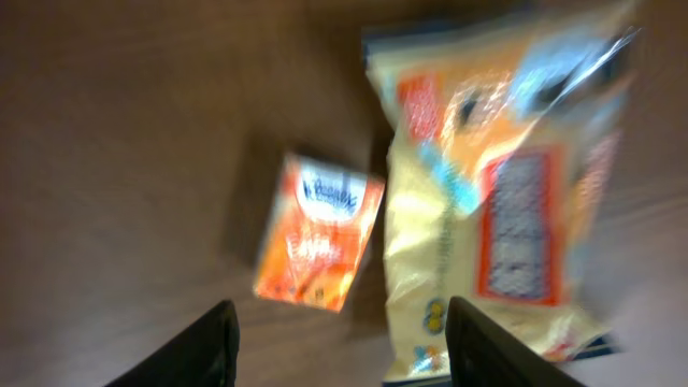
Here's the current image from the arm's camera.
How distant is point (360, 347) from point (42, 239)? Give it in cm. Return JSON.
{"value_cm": 18.4}
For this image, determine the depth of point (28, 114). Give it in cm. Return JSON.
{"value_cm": 15.8}
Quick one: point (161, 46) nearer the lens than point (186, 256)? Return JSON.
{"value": true}
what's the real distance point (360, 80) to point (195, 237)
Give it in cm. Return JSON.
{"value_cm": 11.9}
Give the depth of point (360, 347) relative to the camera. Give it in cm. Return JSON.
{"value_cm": 22.0}
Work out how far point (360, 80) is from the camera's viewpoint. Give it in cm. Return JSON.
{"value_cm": 17.6}
